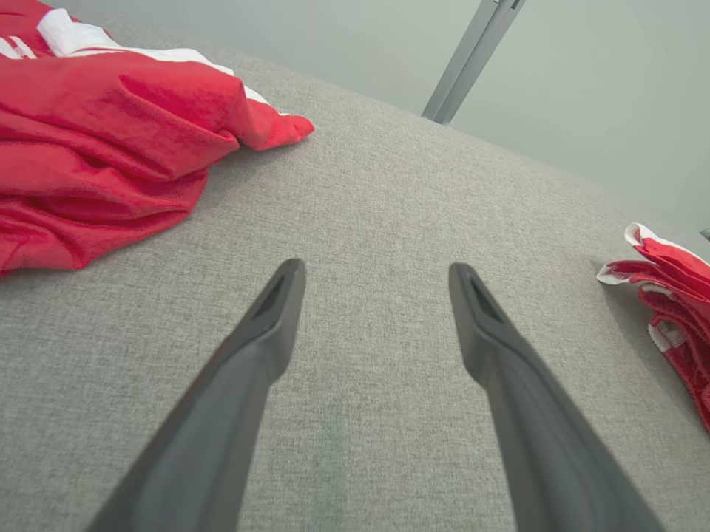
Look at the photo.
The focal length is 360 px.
<question>How far from the camera would you say the spot at pixel 651,37 is?</question>
<answer>578 mm</answer>
<question>Verify: the spot at pixel 327,102 has smaller depth from the camera than the spot at pixel 226,182.</question>
<answer>no</answer>
<question>In terms of distance from the camera, does the metal post at 469,58 exceed the spot at pixel 373,264?</question>
<answer>yes</answer>
<question>Which one is closer to the lens, the spot at pixel 659,111 or the spot at pixel 264,369, in this image?</question>
<answer>the spot at pixel 264,369</answer>
<question>The spot at pixel 660,413 is how far from the camera?</question>
<answer>220 mm</answer>
<question>Estimate, in the real 3D scene, the distance from the metal post at 469,58 to the spot at pixel 264,369.</question>
<answer>681 mm</answer>
